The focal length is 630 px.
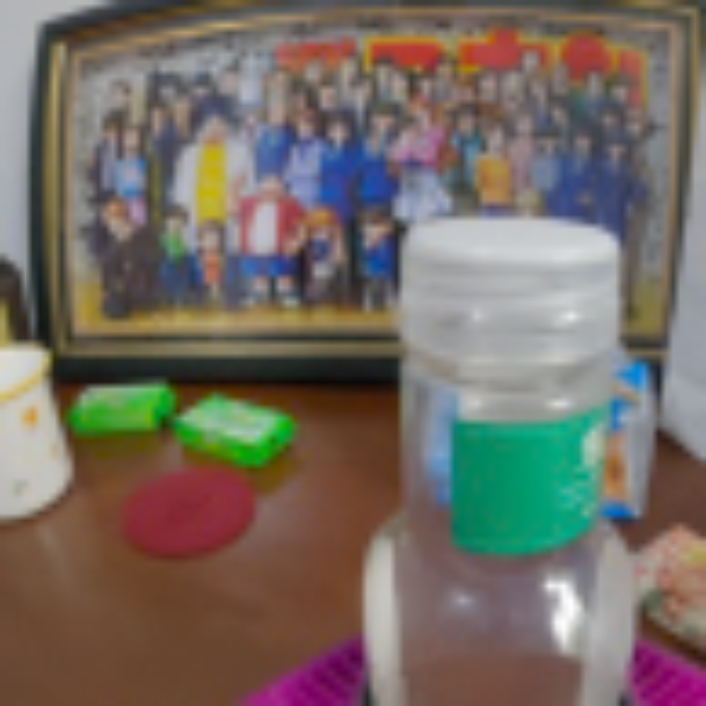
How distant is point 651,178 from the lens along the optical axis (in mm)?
454

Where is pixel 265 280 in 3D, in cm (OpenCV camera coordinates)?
(-7.4, -6.0, 52.0)

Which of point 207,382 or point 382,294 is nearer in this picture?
point 382,294

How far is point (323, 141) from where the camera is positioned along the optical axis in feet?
1.610

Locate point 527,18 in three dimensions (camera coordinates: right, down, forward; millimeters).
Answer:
(124, -271, 445)

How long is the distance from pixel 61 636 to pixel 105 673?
0.130 ft

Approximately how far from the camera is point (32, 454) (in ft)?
1.211

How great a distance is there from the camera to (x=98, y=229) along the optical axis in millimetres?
540

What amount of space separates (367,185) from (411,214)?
42 millimetres

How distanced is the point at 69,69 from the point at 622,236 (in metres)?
0.517

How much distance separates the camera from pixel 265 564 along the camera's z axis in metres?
0.335

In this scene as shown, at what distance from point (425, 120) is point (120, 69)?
289 mm

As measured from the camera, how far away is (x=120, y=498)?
0.399m

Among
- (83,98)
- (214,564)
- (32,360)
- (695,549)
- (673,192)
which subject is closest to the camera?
(695,549)

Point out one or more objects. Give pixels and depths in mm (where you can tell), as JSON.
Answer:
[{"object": "pale green cap", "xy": [513, 280]}, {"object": "cup", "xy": [3, 433], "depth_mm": 350}, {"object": "small dish", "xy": [192, 513], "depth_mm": 378}]

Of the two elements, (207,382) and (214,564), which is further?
(207,382)

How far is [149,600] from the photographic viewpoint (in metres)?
0.310

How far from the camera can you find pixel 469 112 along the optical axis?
18.46 inches
